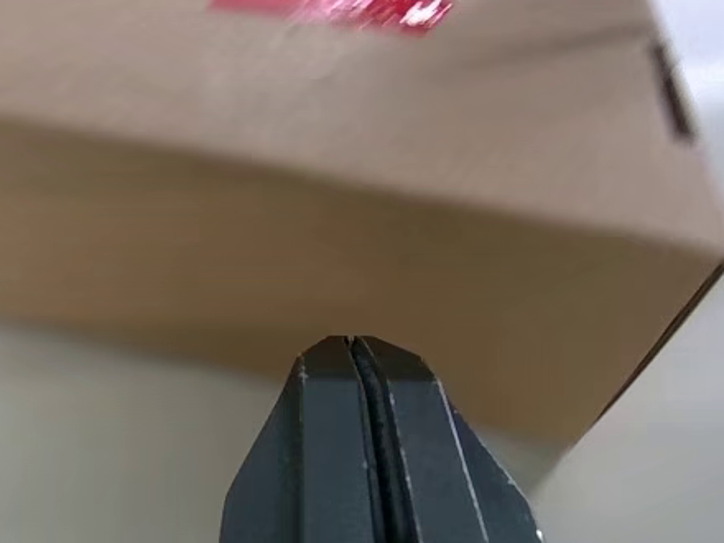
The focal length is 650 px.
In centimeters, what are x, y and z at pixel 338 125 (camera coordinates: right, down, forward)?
(-0.4, -2.4, 11.1)

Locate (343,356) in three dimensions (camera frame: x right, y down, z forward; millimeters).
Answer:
(-2, 11, 80)

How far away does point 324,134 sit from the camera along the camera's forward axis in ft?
0.36

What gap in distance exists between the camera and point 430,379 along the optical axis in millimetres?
75

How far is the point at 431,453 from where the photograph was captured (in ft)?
0.21

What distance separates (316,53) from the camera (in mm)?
129

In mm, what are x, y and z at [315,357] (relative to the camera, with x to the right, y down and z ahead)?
(-6, 11, 79)

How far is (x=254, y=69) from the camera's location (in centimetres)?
12.3

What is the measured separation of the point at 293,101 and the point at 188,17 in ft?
0.13

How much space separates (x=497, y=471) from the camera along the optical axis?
0.06 meters

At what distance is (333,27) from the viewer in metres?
0.14

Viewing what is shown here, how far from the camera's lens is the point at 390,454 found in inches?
2.47

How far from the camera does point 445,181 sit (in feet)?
0.34
